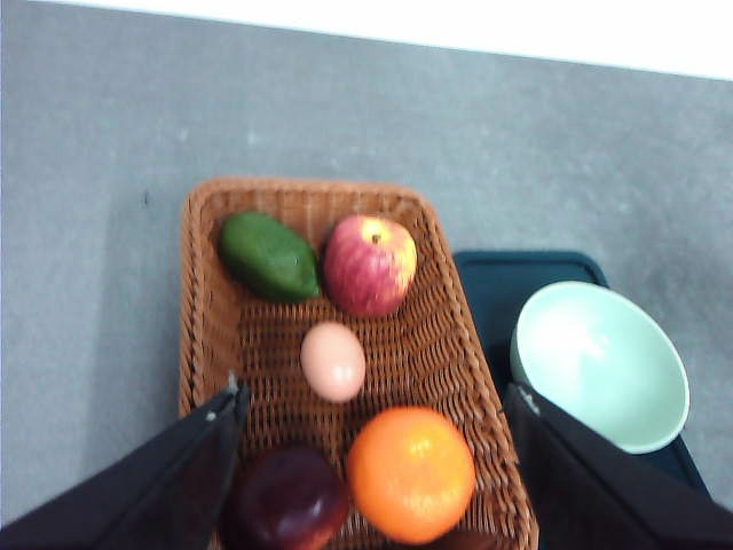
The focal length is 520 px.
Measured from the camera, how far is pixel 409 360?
0.41 meters

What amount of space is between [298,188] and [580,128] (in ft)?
1.41

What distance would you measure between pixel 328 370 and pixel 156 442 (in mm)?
252

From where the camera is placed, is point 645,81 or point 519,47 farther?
point 645,81

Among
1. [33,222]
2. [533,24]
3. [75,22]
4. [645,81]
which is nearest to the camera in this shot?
[33,222]

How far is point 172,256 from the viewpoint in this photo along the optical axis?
0.42 metres

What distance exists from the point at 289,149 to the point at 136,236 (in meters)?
0.17

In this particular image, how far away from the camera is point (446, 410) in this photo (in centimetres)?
36.9

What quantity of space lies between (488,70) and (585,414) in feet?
1.56

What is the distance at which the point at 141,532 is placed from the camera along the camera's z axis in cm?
8.0

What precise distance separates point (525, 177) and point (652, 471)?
0.54m

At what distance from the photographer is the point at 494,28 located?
2.316 feet

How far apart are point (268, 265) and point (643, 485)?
0.32 m

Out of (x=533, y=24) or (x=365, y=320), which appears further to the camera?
(x=533, y=24)

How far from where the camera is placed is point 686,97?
0.79 m

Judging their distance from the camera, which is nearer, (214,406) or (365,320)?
(214,406)

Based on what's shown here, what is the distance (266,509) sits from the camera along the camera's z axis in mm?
272

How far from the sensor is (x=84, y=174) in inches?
17.51

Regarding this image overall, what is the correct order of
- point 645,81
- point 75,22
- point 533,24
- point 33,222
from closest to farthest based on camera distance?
1. point 33,222
2. point 75,22
3. point 533,24
4. point 645,81

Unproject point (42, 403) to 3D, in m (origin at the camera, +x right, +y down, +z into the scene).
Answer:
(-0.218, 0.084, 0.337)

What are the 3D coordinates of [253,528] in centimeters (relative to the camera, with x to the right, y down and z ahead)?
(-6.6, 13.2, 27.1)

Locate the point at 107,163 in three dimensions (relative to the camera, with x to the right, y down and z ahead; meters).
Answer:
(-0.240, -0.097, 0.458)

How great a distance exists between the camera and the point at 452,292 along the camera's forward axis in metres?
0.39
